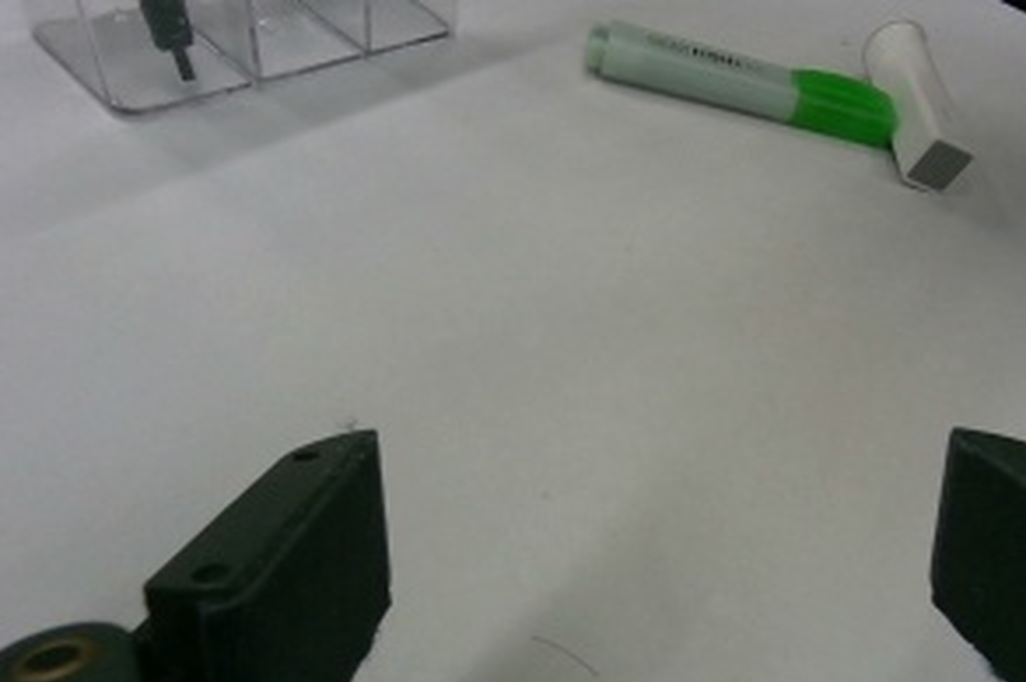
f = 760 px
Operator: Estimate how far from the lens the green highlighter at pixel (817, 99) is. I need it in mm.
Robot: 288 mm or so.
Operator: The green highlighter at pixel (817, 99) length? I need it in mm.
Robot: Around 120 mm, longest side.
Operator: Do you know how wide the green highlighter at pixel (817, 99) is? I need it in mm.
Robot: I'd estimate 21 mm.
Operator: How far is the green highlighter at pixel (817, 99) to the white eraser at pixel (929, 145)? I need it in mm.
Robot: About 46 mm.
